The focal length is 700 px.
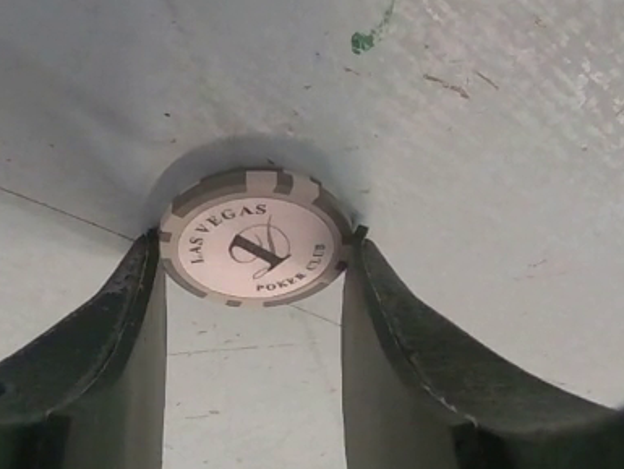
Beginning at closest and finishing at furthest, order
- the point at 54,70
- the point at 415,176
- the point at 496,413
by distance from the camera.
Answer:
1. the point at 496,413
2. the point at 54,70
3. the point at 415,176

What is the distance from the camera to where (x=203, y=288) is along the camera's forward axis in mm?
153

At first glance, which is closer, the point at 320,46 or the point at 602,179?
the point at 320,46

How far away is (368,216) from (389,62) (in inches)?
1.53

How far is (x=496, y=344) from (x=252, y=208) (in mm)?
86

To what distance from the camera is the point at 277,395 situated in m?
0.201

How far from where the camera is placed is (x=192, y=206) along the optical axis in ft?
0.442

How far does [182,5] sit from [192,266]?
0.060 meters

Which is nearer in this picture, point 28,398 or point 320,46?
point 28,398

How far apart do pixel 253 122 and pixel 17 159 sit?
45 mm

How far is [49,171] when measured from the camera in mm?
130

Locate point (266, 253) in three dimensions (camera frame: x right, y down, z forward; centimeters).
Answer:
(-1.0, 0.4, 14.8)

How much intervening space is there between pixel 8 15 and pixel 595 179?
11.5cm

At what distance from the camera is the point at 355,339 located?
0.432 ft

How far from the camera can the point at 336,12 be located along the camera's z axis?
0.360 ft

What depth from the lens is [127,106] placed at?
120 millimetres

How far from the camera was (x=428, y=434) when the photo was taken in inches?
2.98

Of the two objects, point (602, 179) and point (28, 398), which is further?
point (602, 179)

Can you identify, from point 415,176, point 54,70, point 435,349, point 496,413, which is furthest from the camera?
point 415,176

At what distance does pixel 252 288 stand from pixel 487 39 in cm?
7.2

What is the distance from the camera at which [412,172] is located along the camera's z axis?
0.139 metres

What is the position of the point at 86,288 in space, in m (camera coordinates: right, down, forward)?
(-0.051, 0.012, 0.158)

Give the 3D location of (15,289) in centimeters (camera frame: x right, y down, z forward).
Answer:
(-6.8, 1.2, 15.6)
